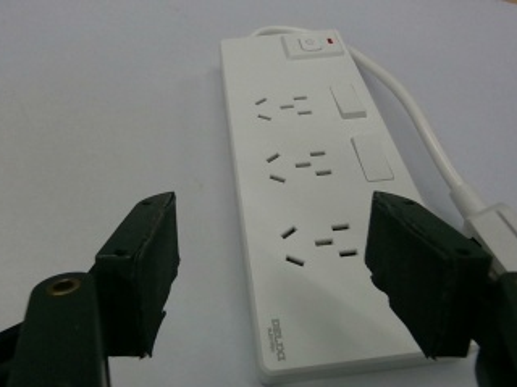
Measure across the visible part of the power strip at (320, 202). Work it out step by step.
True size ≈ 8.6 cm
Endpoints: (239, 212), (417, 191)
Apparent size = √((417 − 239)² + (212 − 191)²) = 179 px
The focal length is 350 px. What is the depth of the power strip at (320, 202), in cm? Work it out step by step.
Depth = focal length × true size ÷ apparent size = 350 × 8.6 ÷ 179 = 16.8 cm
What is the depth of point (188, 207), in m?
0.196
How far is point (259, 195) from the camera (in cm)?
16.9
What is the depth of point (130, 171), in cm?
21.2
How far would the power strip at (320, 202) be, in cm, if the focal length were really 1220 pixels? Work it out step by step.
Depth = focal length × true size ÷ apparent size = 1220 × 8.6 ÷ 179 = 58.6 cm
